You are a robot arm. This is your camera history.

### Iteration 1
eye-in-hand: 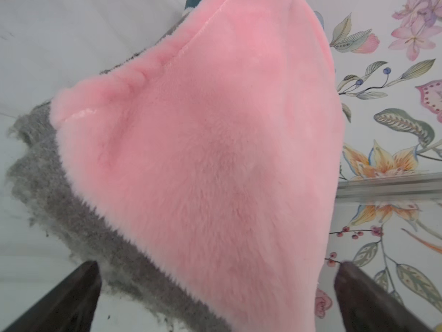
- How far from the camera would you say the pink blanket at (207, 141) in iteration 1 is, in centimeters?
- 14 centimeters
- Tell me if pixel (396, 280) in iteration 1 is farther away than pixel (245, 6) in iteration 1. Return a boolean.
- true

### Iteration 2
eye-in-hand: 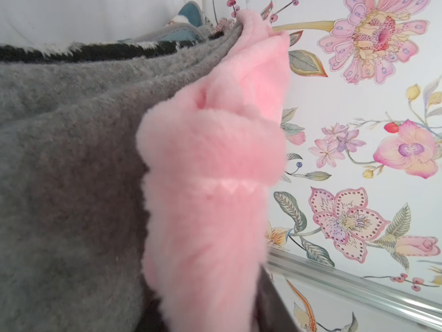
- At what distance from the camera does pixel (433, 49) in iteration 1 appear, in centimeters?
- 38 centimeters

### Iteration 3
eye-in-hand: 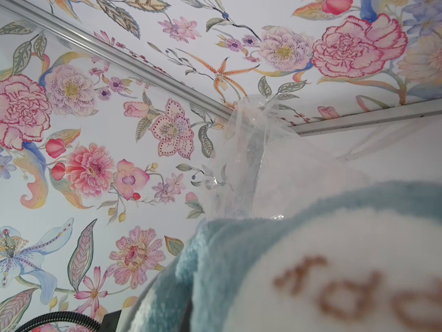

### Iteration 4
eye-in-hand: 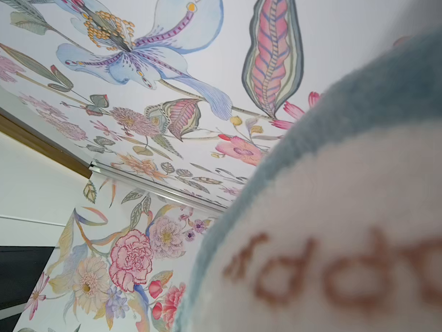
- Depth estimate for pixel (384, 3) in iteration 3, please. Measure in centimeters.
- 31 centimeters
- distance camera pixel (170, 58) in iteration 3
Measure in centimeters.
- 60 centimeters

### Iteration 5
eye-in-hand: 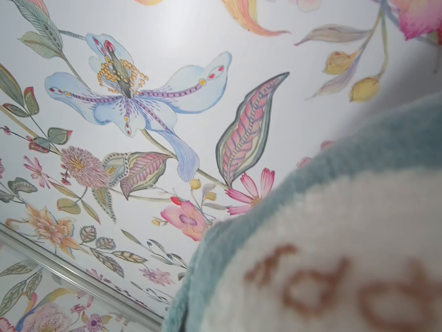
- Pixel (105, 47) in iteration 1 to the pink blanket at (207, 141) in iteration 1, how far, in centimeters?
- 23 centimeters

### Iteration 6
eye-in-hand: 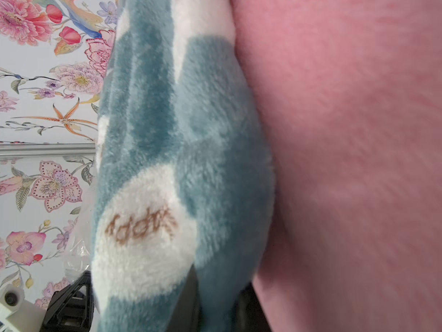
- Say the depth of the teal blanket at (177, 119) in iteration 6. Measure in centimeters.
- 10 centimeters
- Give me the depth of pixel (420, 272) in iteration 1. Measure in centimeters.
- 45 centimeters
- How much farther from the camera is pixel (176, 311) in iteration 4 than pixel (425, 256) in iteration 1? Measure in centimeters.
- 33 centimeters
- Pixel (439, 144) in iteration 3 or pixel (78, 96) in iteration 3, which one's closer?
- pixel (439, 144) in iteration 3
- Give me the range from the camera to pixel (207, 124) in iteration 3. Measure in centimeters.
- 79 centimeters
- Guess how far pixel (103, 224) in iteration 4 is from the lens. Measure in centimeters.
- 85 centimeters
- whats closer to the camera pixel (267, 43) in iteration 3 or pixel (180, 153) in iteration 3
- pixel (267, 43) in iteration 3
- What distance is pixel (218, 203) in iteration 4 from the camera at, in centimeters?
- 83 centimeters
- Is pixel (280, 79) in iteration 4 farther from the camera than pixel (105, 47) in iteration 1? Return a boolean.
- false
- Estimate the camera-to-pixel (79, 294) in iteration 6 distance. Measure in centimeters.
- 40 centimeters
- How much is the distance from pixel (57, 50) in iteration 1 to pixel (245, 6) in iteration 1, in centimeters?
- 21 centimeters
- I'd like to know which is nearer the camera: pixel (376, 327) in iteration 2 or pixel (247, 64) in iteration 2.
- pixel (247, 64) in iteration 2
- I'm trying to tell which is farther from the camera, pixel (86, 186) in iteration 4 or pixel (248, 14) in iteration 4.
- pixel (86, 186) in iteration 4
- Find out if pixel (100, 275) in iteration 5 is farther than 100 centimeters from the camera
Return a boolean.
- false
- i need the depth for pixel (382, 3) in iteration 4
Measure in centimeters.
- 13 centimeters
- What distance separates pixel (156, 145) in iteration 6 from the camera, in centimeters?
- 11 centimeters
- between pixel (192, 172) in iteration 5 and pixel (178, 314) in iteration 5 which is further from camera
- pixel (192, 172) in iteration 5
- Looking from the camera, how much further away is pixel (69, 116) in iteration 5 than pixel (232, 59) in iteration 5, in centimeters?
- 12 centimeters
